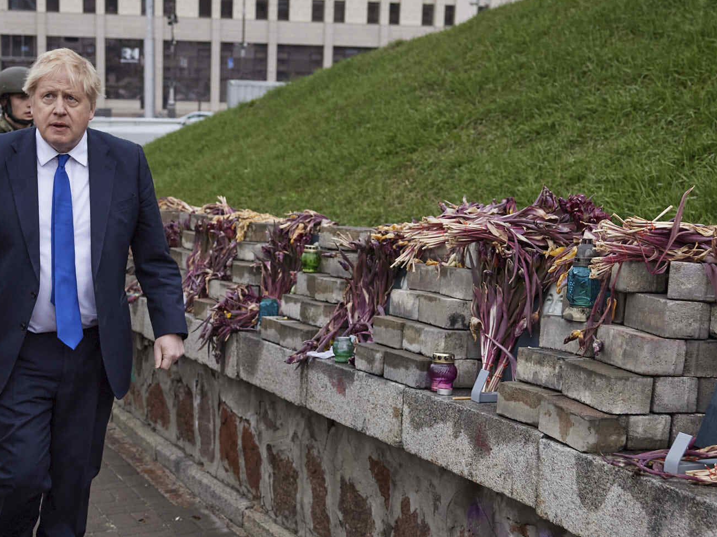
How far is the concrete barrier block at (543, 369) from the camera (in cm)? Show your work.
Endpoints: (516, 360), (561, 371)
True size ≈ 15.8 cm
Apparent size = sqrt((561 - 516)^2 + (371 - 360)^2) = 46 px
Focal length ≈ 1150 px
Distance from the camera = focal length * true size / apparent size = 1150 * 15.8 / 46 = 395.0 cm
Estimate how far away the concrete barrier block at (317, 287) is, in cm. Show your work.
Endpoints: (296, 281), (344, 292)
True size ≈ 24.1 cm
Apparent size = sqrt((344 - 296)^2 + (292 - 281)^2) = 49 px
Distance from the camera = focal length * true size / apparent size = 1150 * 24.1 / 49 = 565.6 cm
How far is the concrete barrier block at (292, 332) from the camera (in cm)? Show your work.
Endpoints: (261, 318), (313, 336)
True size ≈ 26.8 cm
Apparent size = sqrt((313 - 261)^2 + (336 - 318)^2) = 55 px
Distance from the camera = focal length * true size / apparent size = 1150 * 26.8 / 55 = 560.4 cm
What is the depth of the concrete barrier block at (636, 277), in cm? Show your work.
Endpoints: (612, 276), (667, 276)
True size ≈ 17.1 cm
Apparent size = 667 - 612 = 55 px
Distance from the camera = focal length * true size / apparent size = 1150 * 17.1 / 55 = 357.5 cm
